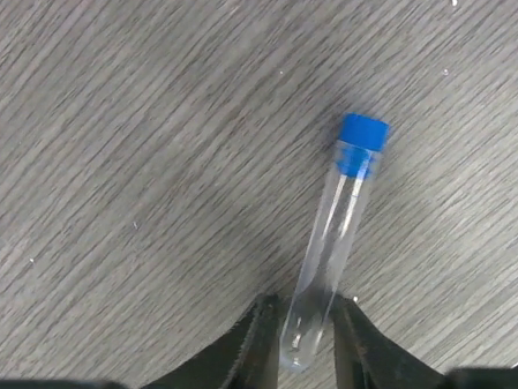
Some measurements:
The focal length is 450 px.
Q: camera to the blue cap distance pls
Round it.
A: approx. 5 inches
